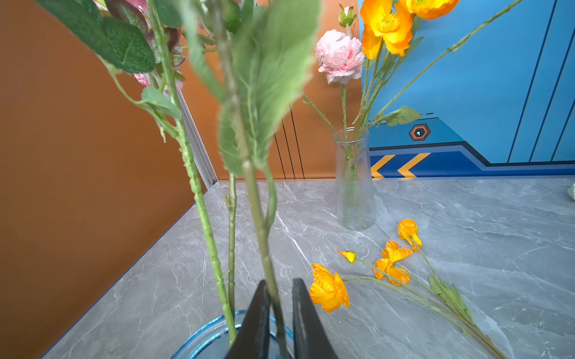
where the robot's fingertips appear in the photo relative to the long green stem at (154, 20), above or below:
below
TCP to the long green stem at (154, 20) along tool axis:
90 millimetres
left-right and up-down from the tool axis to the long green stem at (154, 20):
left 75 millimetres and up 111 millimetres
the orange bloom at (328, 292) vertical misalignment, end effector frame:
down 155 millimetres
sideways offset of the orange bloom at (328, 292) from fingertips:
right 63 millimetres
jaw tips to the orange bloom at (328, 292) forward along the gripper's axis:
103 millimetres
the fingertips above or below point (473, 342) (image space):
above
